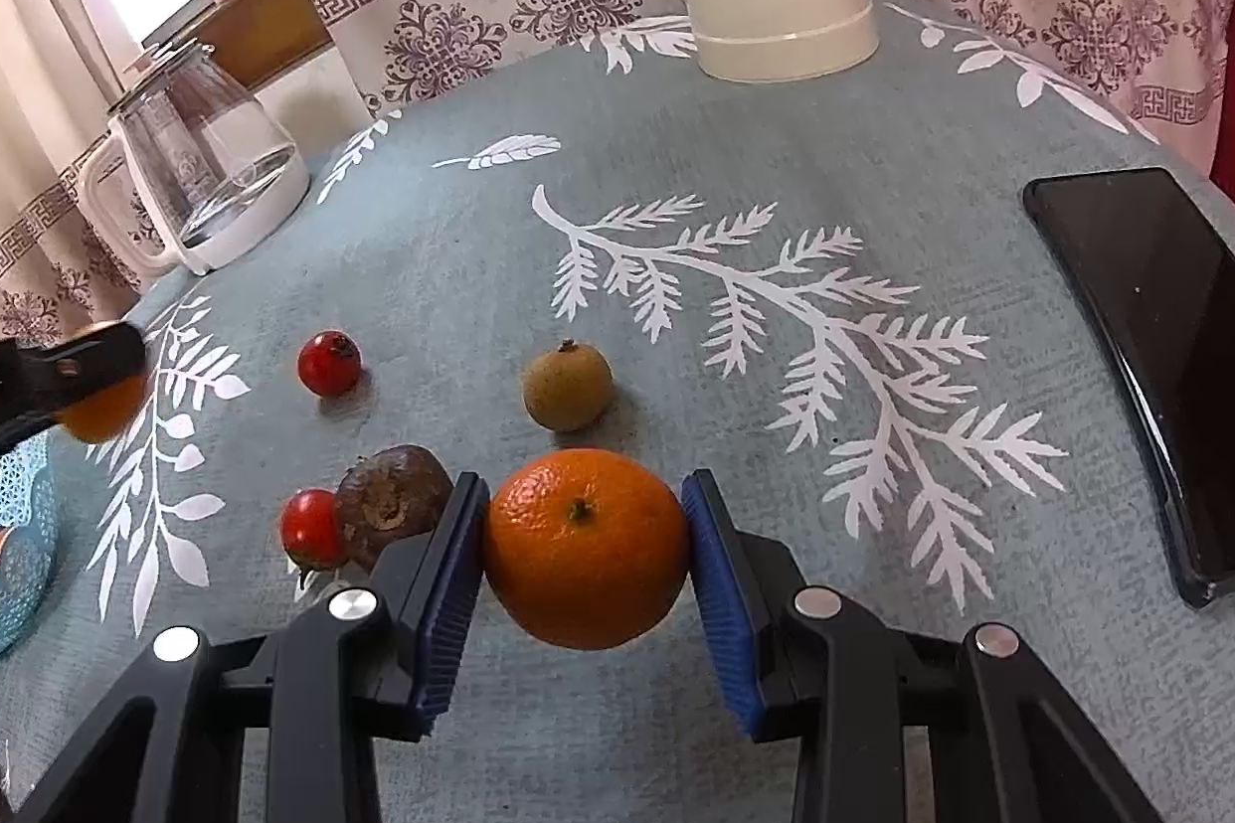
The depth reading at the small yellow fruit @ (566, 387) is 19 cm.
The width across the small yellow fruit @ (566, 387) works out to 3 cm.
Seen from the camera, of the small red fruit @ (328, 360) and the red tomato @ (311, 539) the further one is the small red fruit.
